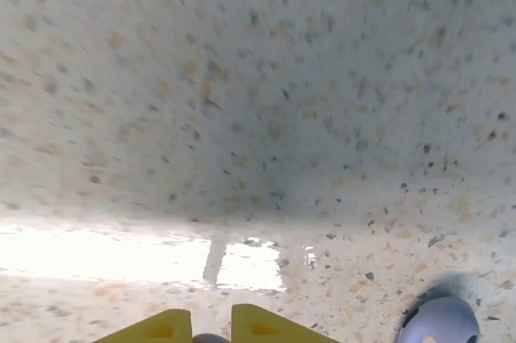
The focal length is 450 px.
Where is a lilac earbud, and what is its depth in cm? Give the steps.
Location: (445, 319)
Opposite edges: (395, 340), (476, 321)
Size in the image = √((476 - 395)² + (340 - 321)²) = 83 px
Actual size ≈ 2.3 cm
Distance from the camera = focal length · actual size / size in the image = 450 · 2.3 / 83 = 12.5 cm
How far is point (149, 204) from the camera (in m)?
0.13
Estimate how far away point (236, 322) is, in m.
0.08
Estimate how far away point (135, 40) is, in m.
0.12
